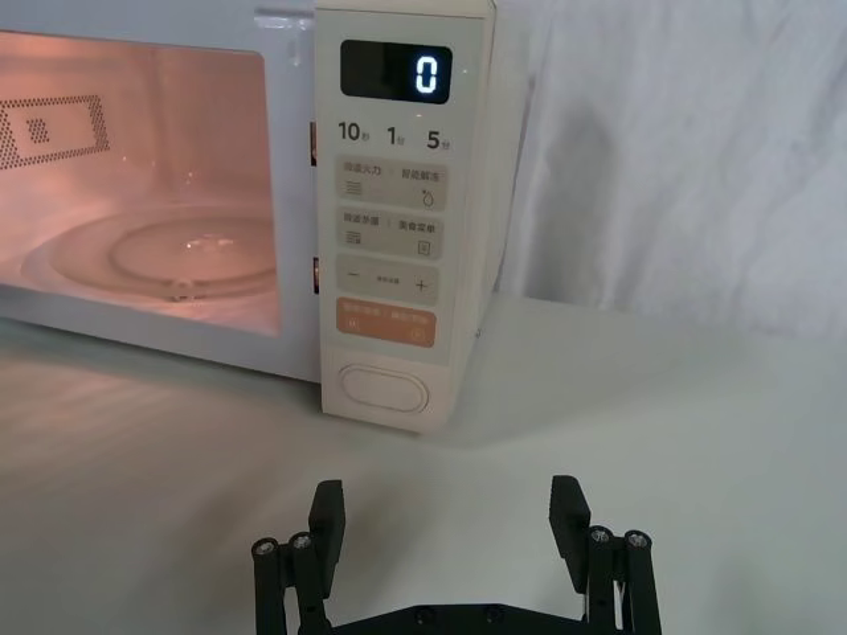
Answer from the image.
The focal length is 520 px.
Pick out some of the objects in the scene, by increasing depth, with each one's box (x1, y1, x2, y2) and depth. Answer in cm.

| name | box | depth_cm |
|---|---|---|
| white microwave oven | [0, 0, 528, 431] | 27.1 |
| glass turntable plate | [49, 206, 277, 302] | 46.0 |
| white curtain | [500, 0, 847, 337] | 54.0 |

